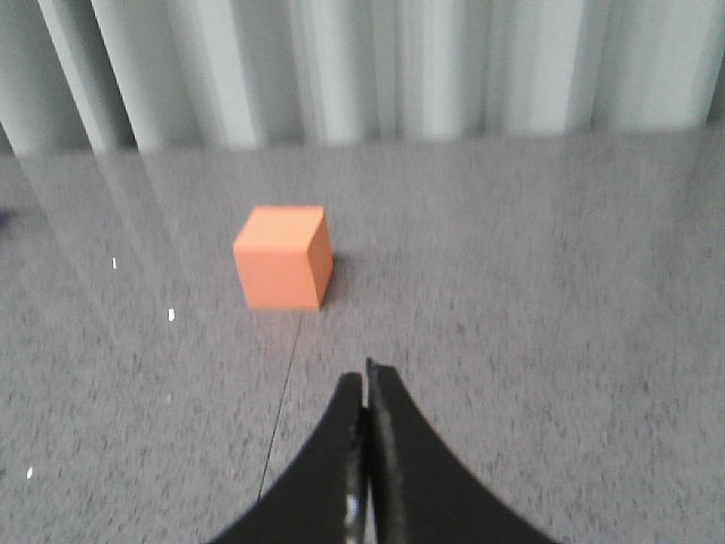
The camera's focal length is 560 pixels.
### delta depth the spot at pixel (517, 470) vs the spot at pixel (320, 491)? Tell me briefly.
The spot at pixel (517, 470) sits 9.9 inches further back.

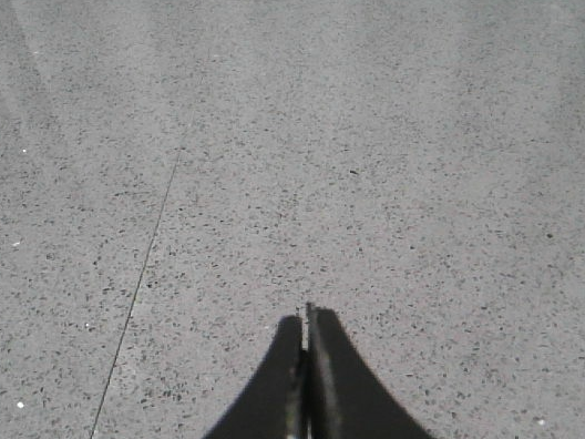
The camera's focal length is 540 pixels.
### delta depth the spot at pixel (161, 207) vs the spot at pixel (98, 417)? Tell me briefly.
The spot at pixel (161, 207) sits 3.8 inches further back.

